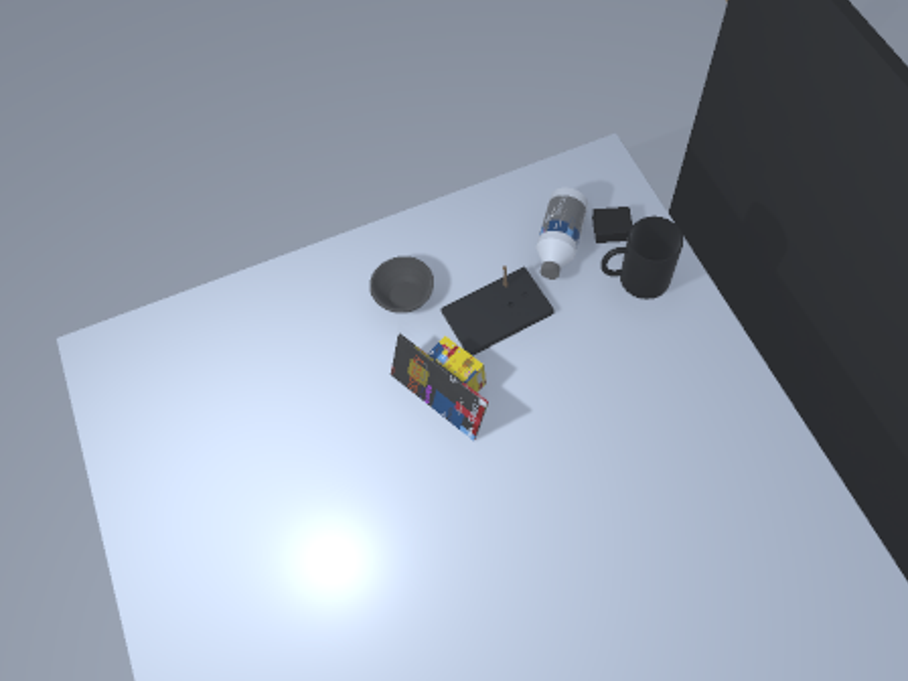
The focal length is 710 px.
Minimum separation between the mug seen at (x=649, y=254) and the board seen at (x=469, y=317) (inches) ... 3.7
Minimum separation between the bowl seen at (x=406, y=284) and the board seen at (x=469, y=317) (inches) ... 0.9
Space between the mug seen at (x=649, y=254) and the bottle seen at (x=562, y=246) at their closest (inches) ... 1.9
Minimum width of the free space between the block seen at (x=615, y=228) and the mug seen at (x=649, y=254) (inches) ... 1.2
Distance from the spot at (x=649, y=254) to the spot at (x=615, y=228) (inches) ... 2.7
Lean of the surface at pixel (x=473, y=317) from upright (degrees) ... 90
